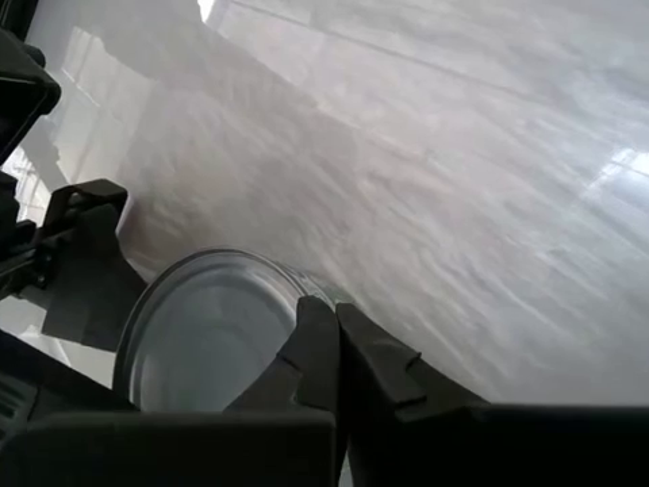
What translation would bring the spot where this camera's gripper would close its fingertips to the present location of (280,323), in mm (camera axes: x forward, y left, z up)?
(18, 15, -5)

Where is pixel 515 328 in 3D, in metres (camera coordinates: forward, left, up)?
(0.097, -0.041, -0.018)

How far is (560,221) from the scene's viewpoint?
0.094 metres

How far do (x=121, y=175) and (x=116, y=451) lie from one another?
172 mm

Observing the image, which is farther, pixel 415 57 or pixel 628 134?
pixel 415 57

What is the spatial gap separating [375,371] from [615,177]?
63 millimetres

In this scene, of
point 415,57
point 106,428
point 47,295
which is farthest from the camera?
point 47,295

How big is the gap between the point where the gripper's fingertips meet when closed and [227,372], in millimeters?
48

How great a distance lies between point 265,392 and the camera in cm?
6.2

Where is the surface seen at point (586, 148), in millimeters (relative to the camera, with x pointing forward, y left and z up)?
(93, -53, 19)

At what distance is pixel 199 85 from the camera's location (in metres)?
0.157

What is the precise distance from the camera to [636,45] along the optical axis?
9.0cm

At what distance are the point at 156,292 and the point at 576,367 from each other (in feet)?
0.409

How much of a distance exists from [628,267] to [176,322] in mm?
126

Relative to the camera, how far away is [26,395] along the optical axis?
0.358ft

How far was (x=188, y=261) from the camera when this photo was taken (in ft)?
0.462

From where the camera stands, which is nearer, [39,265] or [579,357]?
[579,357]

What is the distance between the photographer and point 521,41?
0.101 m

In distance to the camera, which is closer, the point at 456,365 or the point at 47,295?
the point at 456,365

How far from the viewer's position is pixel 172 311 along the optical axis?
5.79 inches

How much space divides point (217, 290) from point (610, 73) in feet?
0.376

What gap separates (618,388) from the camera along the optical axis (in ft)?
0.286

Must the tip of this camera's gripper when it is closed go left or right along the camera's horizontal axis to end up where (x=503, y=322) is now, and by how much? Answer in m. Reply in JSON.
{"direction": "right", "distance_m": 0.037}

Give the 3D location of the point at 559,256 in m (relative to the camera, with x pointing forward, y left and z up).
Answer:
(0.094, -0.048, -0.003)

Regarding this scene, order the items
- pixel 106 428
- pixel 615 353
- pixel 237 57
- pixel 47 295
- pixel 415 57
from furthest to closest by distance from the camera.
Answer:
pixel 47 295, pixel 237 57, pixel 415 57, pixel 615 353, pixel 106 428

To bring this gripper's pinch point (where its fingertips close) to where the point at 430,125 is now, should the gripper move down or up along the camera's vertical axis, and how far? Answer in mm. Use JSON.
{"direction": "up", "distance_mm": 48}

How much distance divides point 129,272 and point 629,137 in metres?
0.154
